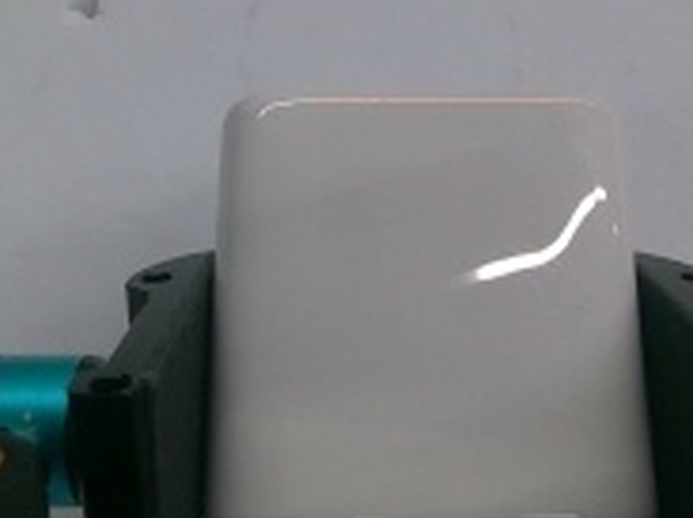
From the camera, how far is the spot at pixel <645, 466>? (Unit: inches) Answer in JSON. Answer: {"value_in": 3.1}
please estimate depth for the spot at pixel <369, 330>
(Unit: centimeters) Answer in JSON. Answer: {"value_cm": 7.8}
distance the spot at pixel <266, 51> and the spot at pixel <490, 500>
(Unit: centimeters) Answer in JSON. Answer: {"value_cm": 9.9}
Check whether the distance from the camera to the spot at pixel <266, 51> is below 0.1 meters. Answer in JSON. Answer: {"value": false}
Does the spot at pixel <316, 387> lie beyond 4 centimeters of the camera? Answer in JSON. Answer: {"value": true}
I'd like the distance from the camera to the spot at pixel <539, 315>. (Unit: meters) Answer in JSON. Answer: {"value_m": 0.078}
